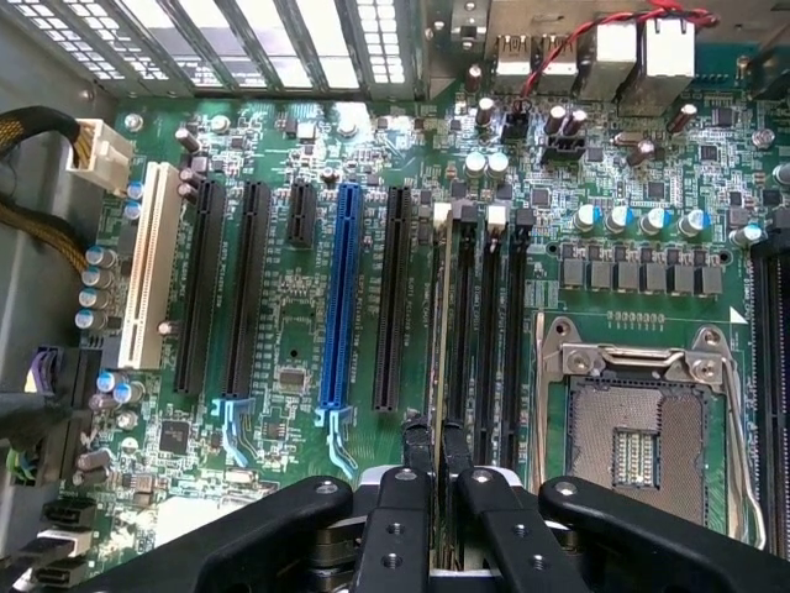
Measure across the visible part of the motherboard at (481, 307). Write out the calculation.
True size: about 27.1 cm
Endpoints: (81, 325), (753, 296)
Apparent size = sqrt((753 - 81)^2 + (325 - 296)^2) = 673 px
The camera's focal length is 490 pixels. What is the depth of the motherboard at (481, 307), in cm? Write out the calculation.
Depth = focal length * true size / apparent size = 490 * 27.1 / 673 = 19.7 cm
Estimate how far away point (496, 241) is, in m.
0.190
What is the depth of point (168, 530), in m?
0.185
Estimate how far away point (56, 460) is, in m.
0.186
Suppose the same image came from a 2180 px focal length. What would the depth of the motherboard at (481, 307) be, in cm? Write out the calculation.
Depth = focal length * true size / apparent size = 2180 * 27.1 / 673 = 87.8 cm
